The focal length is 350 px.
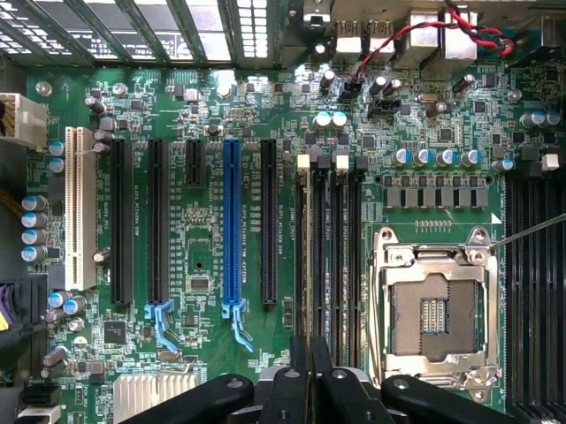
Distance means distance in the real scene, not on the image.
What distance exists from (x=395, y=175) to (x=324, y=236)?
0.182 feet

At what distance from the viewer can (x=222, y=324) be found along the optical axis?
0.199 metres

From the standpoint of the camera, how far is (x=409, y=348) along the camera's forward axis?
0.200 m

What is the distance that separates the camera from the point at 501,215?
20.5 centimetres

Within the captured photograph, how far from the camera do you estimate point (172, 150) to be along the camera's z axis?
198 mm

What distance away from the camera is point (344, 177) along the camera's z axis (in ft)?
0.633

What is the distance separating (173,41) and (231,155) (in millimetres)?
64

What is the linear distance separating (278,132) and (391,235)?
0.292 ft

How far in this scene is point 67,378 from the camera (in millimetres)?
194

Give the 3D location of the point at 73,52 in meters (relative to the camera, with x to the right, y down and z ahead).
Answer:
(-0.110, -0.086, 0.181)

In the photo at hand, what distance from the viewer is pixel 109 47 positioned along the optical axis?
17.8 centimetres

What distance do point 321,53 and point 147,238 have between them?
142 mm

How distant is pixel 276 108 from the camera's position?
20.1 centimetres

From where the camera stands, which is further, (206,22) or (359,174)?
(359,174)

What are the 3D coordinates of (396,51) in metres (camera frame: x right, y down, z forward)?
(0.063, -0.091, 0.192)

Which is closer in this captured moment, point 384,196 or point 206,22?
point 206,22
